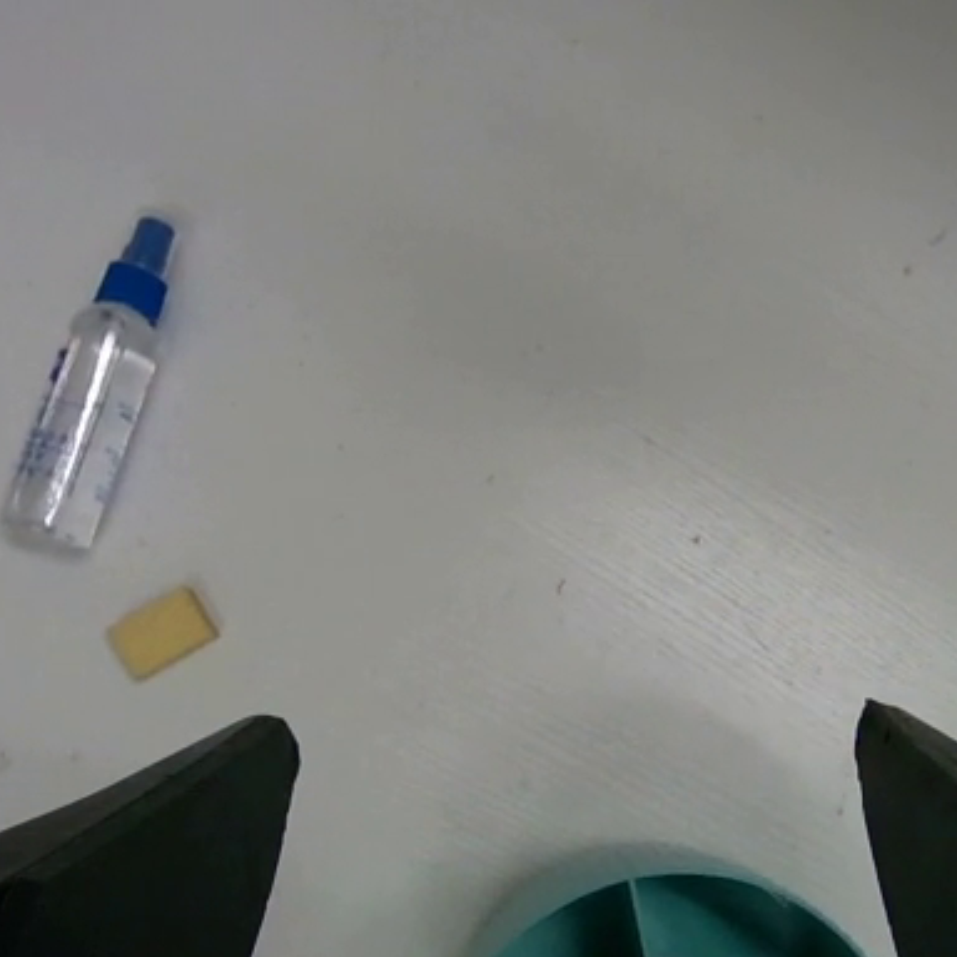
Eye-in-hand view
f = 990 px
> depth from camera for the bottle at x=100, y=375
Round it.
14 inches.
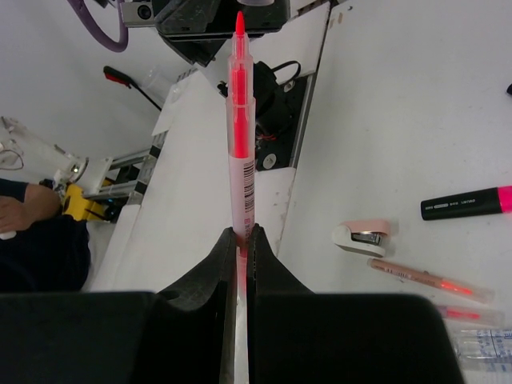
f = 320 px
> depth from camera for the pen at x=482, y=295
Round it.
12 inches.
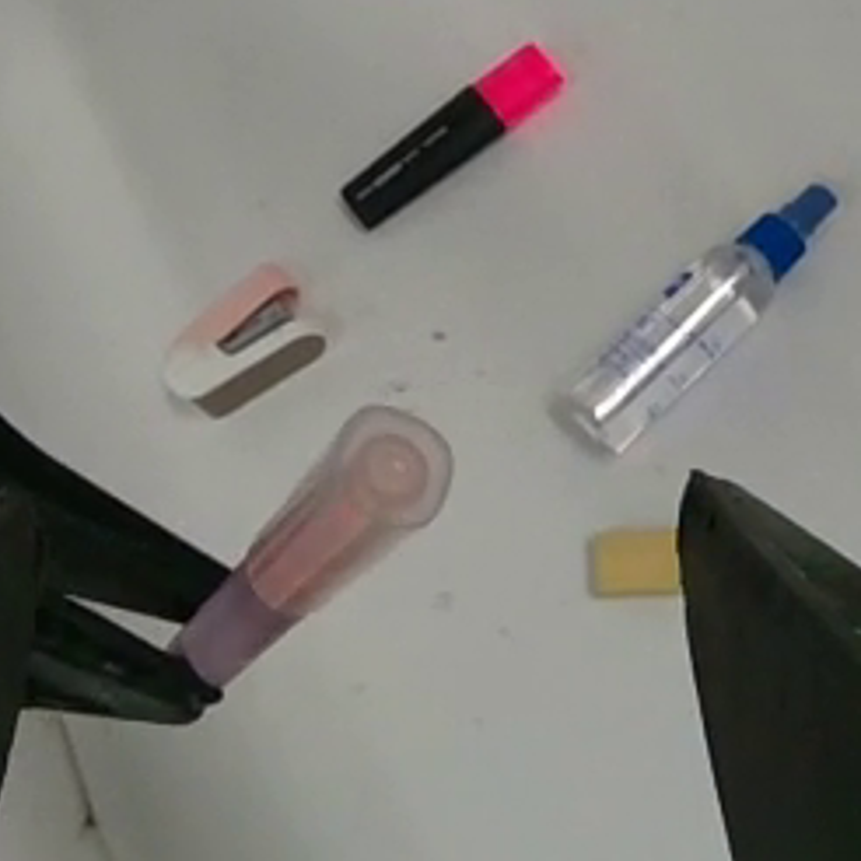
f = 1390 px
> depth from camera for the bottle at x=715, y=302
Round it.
20 inches.
